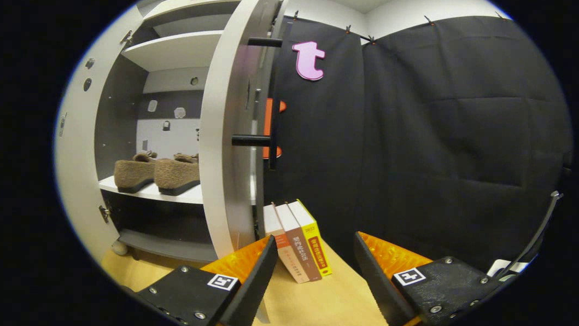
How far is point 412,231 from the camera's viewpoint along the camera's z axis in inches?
24.22

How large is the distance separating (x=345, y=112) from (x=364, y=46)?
59.8cm

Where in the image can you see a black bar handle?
(274, 104)

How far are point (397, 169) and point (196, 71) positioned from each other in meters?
1.002

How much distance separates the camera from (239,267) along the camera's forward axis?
91mm

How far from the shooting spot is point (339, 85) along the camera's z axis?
78.7 centimetres

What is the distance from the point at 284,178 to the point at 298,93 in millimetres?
445

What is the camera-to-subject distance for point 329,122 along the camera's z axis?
0.795 meters

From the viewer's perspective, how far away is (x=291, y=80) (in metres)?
0.724

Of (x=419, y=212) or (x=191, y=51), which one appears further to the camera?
(x=419, y=212)

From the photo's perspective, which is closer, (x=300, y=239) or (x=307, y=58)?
(x=300, y=239)

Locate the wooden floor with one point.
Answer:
(309, 314)

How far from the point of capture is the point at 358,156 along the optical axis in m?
0.857

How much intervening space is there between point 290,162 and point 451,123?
2.442 feet

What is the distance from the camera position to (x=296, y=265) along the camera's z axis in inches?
15.64

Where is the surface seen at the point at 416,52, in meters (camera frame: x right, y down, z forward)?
(0.625, -0.632, 0.531)

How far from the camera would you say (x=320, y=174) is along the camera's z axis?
81.9cm

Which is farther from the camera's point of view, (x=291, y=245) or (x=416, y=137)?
(x=416, y=137)

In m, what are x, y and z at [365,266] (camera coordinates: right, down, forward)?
(0.050, 0.083, 0.093)
